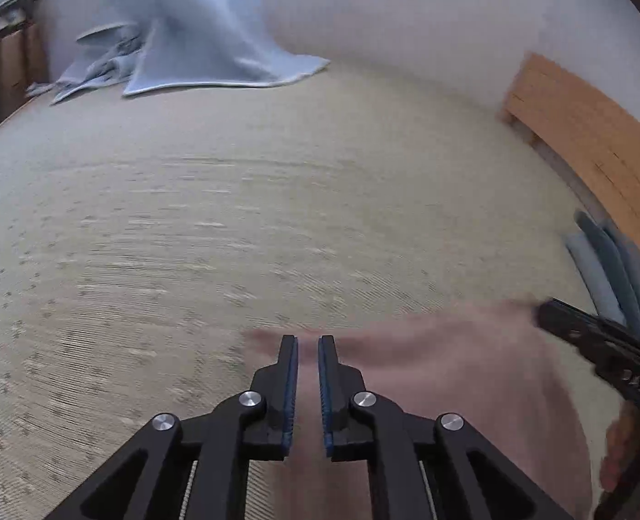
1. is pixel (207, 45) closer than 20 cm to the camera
No.
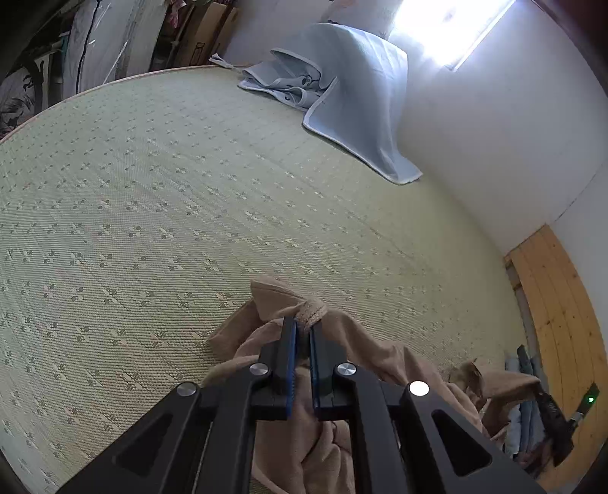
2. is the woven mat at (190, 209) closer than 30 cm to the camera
Yes.
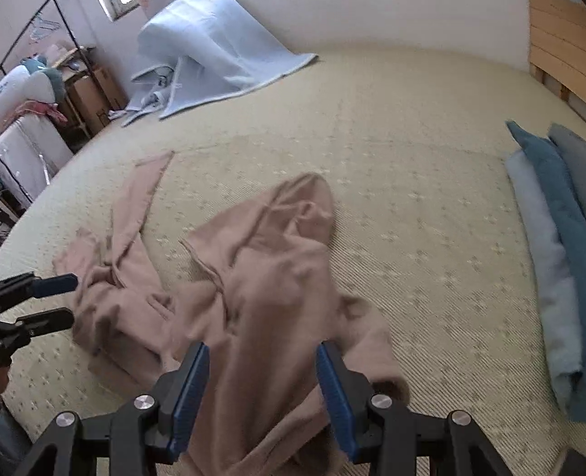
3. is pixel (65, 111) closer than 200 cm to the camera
Yes.
